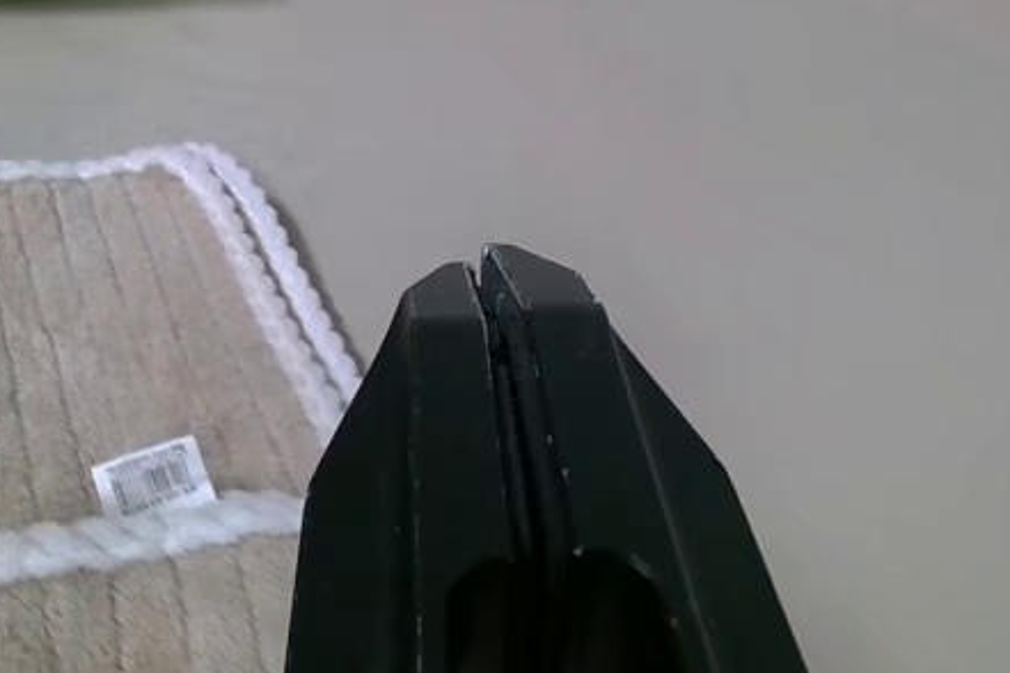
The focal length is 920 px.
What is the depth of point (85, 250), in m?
0.287
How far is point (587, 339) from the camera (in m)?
0.074
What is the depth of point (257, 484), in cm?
21.4
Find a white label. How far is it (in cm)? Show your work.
Location: (152, 481)
Opposite edges: (99, 500), (206, 466)
Size in the image = √((206 - 99)² + (500 - 466)²) = 112 px
Real size ≈ 2.5 cm
Distance from the camera = focal length · real size / size in the image = 920 · 2.5 / 112 = 20.5 cm
